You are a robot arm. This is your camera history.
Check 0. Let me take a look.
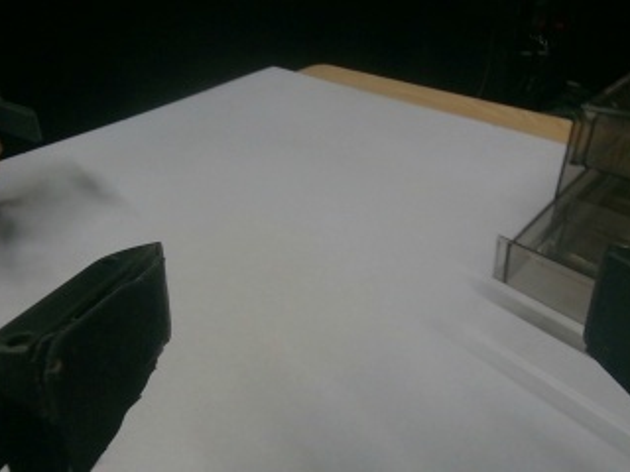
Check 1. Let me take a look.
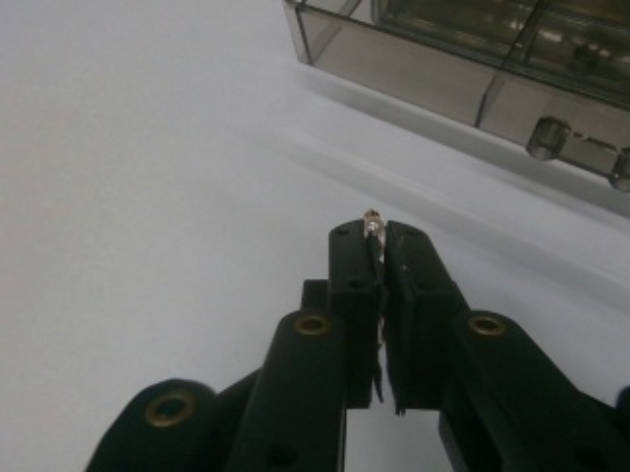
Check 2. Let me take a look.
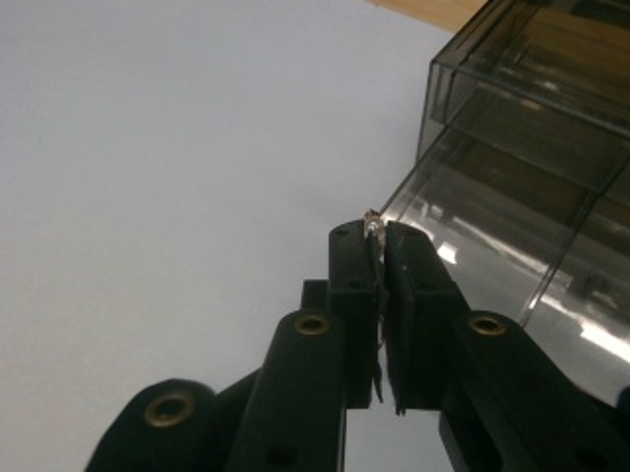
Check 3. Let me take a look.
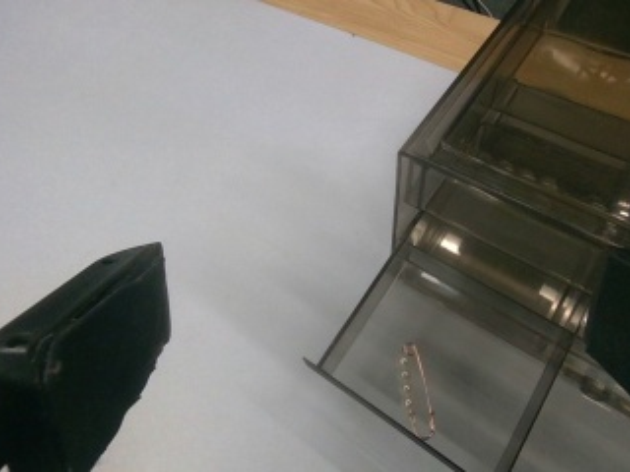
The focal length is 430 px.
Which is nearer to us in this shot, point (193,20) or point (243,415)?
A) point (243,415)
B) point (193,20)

A) point (243,415)

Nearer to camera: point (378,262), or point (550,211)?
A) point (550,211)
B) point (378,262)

A) point (550,211)

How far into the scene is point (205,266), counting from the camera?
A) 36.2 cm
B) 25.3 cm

B) 25.3 cm

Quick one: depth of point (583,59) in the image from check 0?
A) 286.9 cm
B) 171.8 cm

B) 171.8 cm

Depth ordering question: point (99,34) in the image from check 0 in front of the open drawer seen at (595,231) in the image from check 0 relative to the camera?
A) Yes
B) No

B) No

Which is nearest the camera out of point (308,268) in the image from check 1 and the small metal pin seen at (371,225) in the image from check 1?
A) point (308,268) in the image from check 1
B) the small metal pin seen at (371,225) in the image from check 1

B) the small metal pin seen at (371,225) in the image from check 1

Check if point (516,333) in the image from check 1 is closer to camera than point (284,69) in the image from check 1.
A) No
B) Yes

B) Yes

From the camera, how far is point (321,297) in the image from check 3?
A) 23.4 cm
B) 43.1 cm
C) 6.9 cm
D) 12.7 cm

A) 23.4 cm

